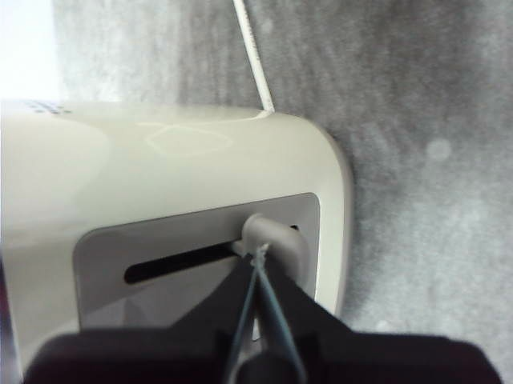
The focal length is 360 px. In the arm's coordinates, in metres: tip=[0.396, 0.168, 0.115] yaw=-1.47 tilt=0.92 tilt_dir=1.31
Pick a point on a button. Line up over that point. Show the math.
Button: pixel (272, 236)
Where the gripper would land: (303, 267)
Error right in the picture ≈ -0.008 m
Error up in the picture ≈ 0.012 m
Picture right, in the arm's axes = (cos(yaw), sin(yaw)) = (cos(-1.47), sin(-1.47)) = (0.101, -0.995)
Picture up, in the arm's axes = (-sin(yaw), cos(yaw)) = (0.995, 0.101)
Move = error right · picture right + error up · picture up = -0.008 · (0.101, -0.995) + 0.012 · (0.995, 0.101) = (0.011, 0.009) m
Target = tip + move = (0.396, 0.168) + (0.011, 0.009) = (0.407, 0.177) m
Distance to move = √(0.011² + 0.009²) = 0.014 m
Already lined up (within 0.02 m)? 0.014 < 0.02, so yes
